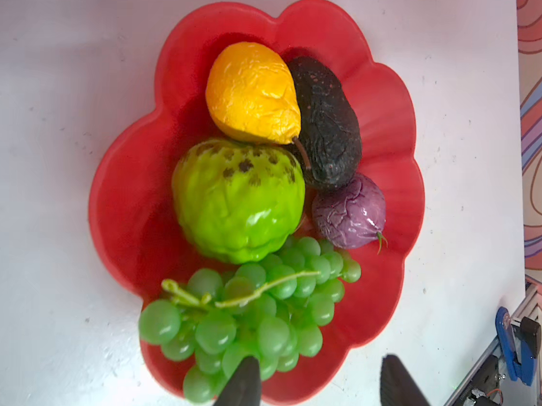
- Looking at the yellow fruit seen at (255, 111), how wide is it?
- around 5.0 cm
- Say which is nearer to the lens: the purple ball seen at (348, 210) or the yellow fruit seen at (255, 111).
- the yellow fruit
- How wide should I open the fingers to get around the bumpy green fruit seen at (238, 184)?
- around 7.2 cm
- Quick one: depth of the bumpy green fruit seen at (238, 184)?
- around 16.6 cm
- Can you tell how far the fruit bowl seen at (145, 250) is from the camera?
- around 17.4 cm
